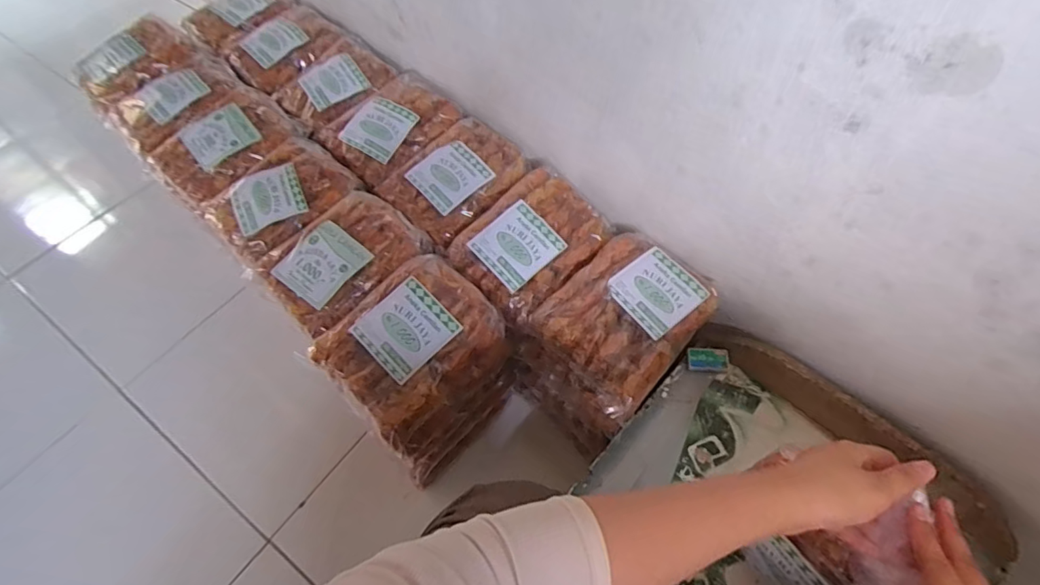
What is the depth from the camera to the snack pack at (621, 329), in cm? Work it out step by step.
Edge pixels: (674, 256), (562, 398)
True size parallel to the image plane ~ 23.7 cm
Size in pixels = sqrt((674 - 562)**2 + (398 - 256)**2) = 181 px
Focal length ~ 520 px
Depth = focal length * true size / size in pixels = 520 * 23.7 / 181 = 68.1 cm
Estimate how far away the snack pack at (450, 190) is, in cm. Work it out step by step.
Edge pixels: (409, 219), (501, 135)
True size parallel to the image plane ~ 18.9 cm
Size in pixels = sqrt((501 - 409)**2 + (219 - 135)**2) = 125 px
Depth = focal length * true size / size in pixels = 520 * 18.9 / 125 = 78.6 cm
